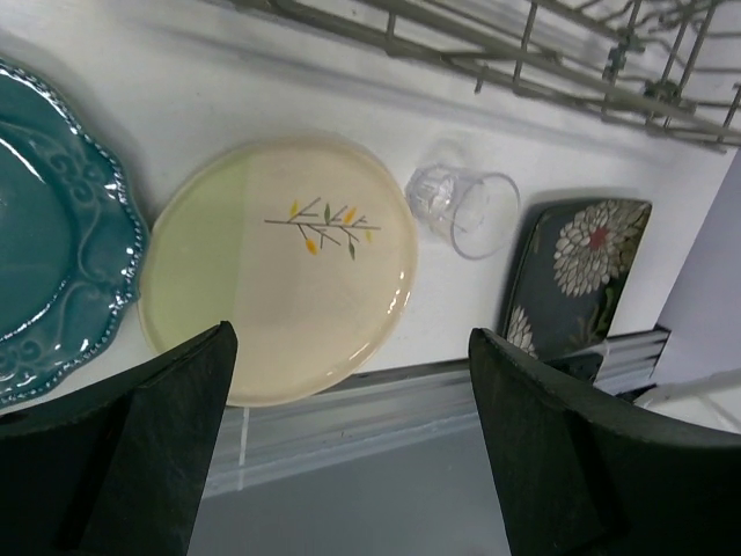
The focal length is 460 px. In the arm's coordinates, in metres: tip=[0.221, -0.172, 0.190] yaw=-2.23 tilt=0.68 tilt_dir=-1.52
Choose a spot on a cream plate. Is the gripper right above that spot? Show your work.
Cream plate: at (286, 242)
Going straight down, the gripper lands at: (216, 203)
Offset right in the image ~ 0.043 m
Offset up in the image ~ -0.035 m
Image right, in the arm's axes = (cos(yaw), sin(yaw)) = (cos(-2.23), sin(-2.23)) = (-0.612, -0.790)
Image up, in the arm's axes = (-sin(yaw), cos(yaw)) = (0.790, -0.612)
Move = offset right * image right + offset up * image up = 0.043 * (-0.612, -0.790) + (-0.035) * (0.790, -0.612) = (-0.054, -0.013) m
New position = tip + move = (0.221, -0.172) + (-0.054, -0.013) = (0.167, -0.185) m
Distance to move = sqrt((-0.054)**2 + (-0.013)**2) = 0.056 m
Lined up (within 0.02 m)? 0.056 >= 0.02, so no
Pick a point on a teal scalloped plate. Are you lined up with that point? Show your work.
Teal scalloped plate: at (73, 231)
Going straight down, the gripper lands at: (216, 203)
Offset right in the image ~ -0.080 m
Offset up in the image ~ -0.003 m
Image right, in the arm's axes = (cos(yaw), sin(yaw)) = (cos(-2.23), sin(-2.23)) = (-0.612, -0.790)
Image up, in the arm's axes = (-sin(yaw), cos(yaw)) = (0.790, -0.612)
Move = offset right * image right + offset up * image up = -0.080 * (-0.612, -0.790) + (-0.003) * (0.790, -0.612) = (0.047, 0.065) m
New position = tip + move = (0.221, -0.172) + (0.047, 0.065) = (0.268, -0.107) m
Distance to move = sqrt(0.047**2 + 0.065**2) = 0.080 m
Lined up (within 0.02 m)? 0.080 >= 0.02, so no
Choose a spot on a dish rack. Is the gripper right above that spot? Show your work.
Dish rack: at (621, 63)
Going straight down, the gripper lands at: (216, 203)
Offset right in the image ~ 0.350 m
Offset up in the image ~ 0.082 m
Image right, in the arm's axes = (cos(yaw), sin(yaw)) = (cos(-2.23), sin(-2.23)) = (-0.612, -0.790)
Image up, in the arm's axes = (-sin(yaw), cos(yaw)) = (0.790, -0.612)
Move = offset right * image right + offset up * image up = 0.350 * (-0.612, -0.790) + 0.082 * (0.790, -0.612) = (-0.149, -0.327) m
New position = tip + move = (0.221, -0.172) + (-0.149, -0.327) = (0.072, -0.499) m
Distance to move = sqrt((-0.149)**2 + (-0.327)**2) = 0.359 m
Lined up (within 0.02 m)? 0.359 >= 0.02, so no
